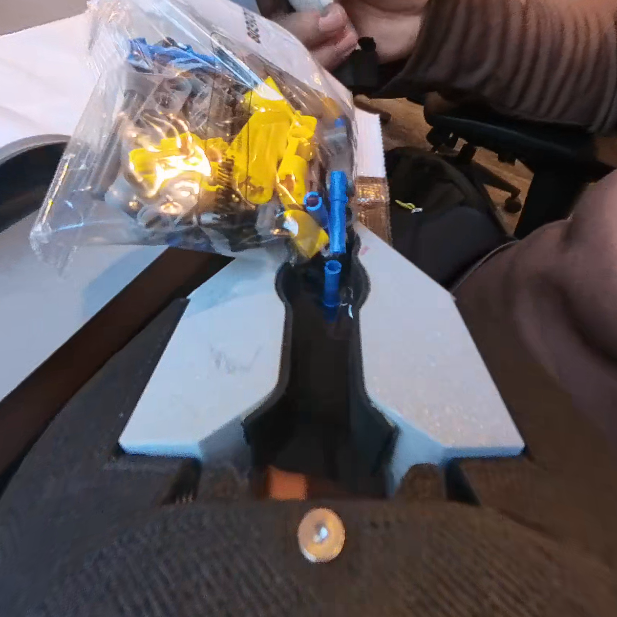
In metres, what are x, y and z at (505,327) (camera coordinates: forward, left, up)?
(0.207, -0.105, -0.009)

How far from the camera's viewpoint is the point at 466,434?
68 mm

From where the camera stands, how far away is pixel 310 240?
0.340ft

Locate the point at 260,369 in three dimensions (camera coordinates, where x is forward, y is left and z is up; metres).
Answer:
(0.080, 0.009, -0.011)

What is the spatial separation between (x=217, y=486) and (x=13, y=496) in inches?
1.17

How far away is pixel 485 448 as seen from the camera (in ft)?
0.216

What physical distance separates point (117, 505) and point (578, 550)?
6.3 centimetres

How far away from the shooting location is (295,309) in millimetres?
172

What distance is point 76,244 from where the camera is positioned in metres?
0.084

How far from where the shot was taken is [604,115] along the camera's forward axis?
0.312 m

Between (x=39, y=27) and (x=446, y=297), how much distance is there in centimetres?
34.9

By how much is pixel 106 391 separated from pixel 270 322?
0.111ft

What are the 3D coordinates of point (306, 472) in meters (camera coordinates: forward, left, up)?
(0.149, 0.000, -0.057)

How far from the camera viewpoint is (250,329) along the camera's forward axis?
8.8 cm

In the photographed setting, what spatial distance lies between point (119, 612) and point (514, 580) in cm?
4.5

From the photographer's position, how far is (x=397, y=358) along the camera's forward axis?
0.081 meters

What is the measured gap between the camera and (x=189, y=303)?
0.096 meters
